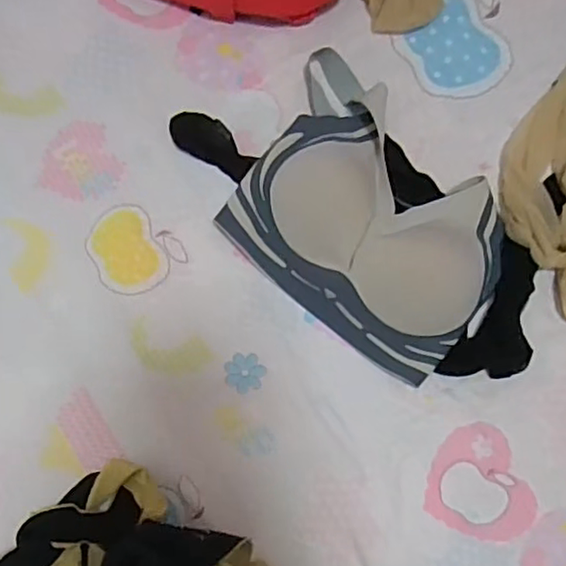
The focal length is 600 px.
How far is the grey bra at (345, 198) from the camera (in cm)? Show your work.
Edges: (274, 140), (485, 314)
Real size ≈ 26.0 cm
Apparent size = √((485 − 274)² + (314 − 140)²) = 273 px
Depth = focal length × real size ÷ apparent size = 600 × 26.0 ÷ 273 = 57.1 cm
